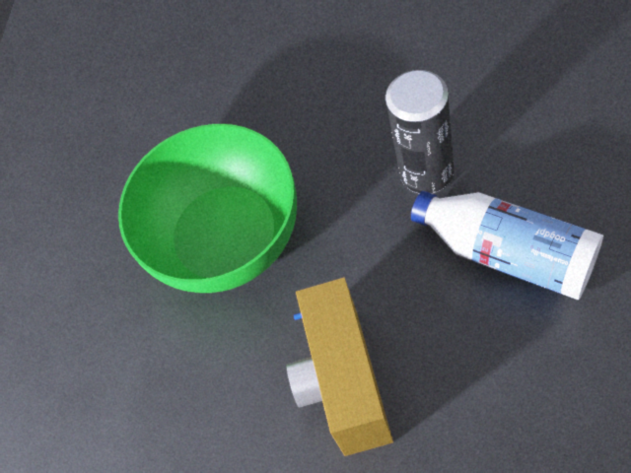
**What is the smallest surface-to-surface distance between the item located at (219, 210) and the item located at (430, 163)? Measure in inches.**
3.9

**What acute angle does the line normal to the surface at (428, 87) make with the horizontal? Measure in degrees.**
90

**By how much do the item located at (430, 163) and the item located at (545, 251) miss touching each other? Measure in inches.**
0.5

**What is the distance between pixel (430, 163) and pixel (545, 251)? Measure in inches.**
5.2

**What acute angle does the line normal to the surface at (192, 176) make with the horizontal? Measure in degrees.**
41

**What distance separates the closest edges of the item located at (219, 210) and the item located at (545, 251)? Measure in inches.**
4.2

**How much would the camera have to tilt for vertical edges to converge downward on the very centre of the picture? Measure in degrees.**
29

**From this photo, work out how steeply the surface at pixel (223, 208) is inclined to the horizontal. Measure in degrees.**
0

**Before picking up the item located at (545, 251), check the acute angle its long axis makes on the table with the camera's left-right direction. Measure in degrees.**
27

